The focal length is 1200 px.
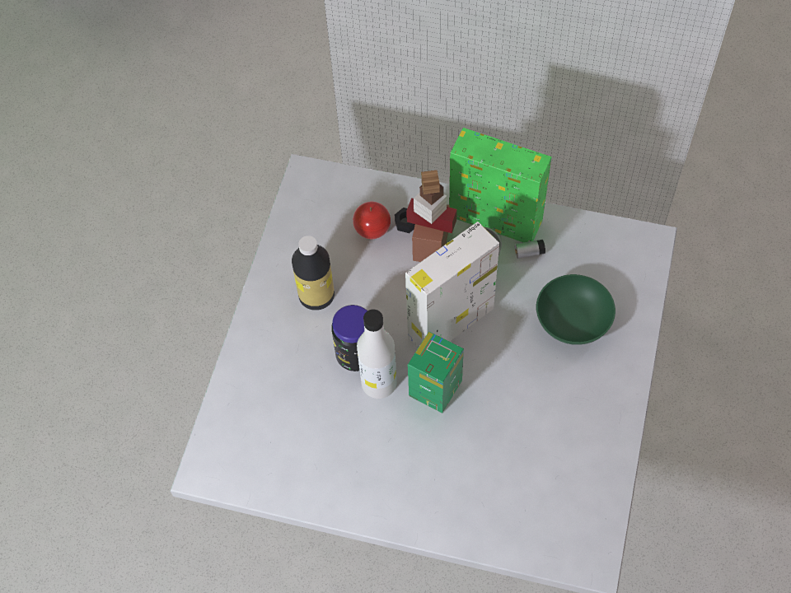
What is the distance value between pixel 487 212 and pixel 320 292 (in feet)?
1.089

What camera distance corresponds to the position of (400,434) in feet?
6.525

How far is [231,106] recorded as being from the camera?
10.872ft

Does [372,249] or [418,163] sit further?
[418,163]

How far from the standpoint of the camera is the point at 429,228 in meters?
2.090

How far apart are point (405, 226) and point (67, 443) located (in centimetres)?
114.2

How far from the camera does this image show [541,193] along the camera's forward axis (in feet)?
6.730

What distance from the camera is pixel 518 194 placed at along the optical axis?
2043 mm

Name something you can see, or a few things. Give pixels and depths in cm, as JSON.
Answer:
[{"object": "bottle", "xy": [376, 357], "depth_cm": 189.5}, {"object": "nut", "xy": [402, 225], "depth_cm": 216.5}]

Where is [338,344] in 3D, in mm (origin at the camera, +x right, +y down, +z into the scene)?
(-94, 79, 1975)

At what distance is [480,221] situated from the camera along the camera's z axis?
2.162m

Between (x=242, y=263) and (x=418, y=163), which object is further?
(x=242, y=263)

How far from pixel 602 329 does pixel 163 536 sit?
3.953 ft

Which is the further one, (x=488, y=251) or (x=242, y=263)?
(x=242, y=263)

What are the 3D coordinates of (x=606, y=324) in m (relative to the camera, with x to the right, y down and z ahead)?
(0.359, 0.048, 2.053)

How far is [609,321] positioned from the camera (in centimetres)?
205.0

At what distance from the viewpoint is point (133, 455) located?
2.817 m

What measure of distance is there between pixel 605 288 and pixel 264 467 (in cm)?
65.3
